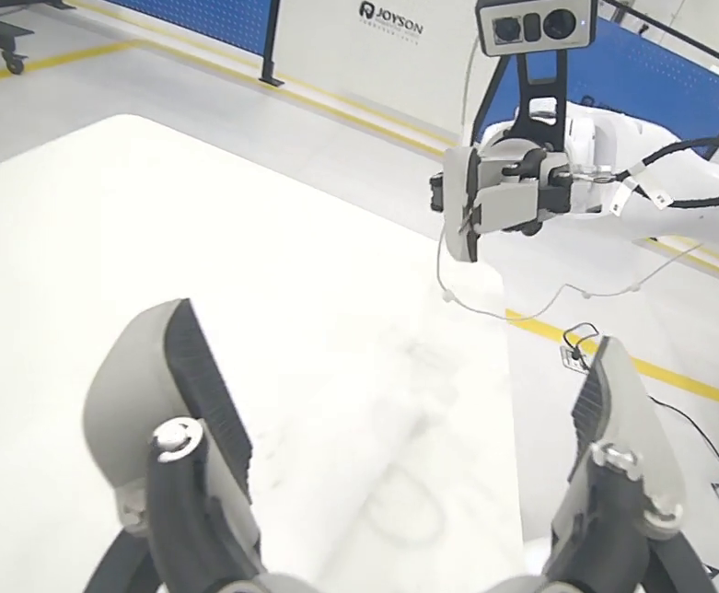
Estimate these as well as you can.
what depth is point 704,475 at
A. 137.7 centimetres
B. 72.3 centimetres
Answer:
A
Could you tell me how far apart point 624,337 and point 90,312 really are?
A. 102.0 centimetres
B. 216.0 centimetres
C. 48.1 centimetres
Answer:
B
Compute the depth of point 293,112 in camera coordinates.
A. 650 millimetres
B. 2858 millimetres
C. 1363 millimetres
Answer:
B
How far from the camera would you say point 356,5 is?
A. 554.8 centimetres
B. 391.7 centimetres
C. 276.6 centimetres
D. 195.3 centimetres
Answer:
C
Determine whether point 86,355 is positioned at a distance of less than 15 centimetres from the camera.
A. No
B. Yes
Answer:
A
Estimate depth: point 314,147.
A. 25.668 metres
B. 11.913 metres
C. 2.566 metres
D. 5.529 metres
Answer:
C
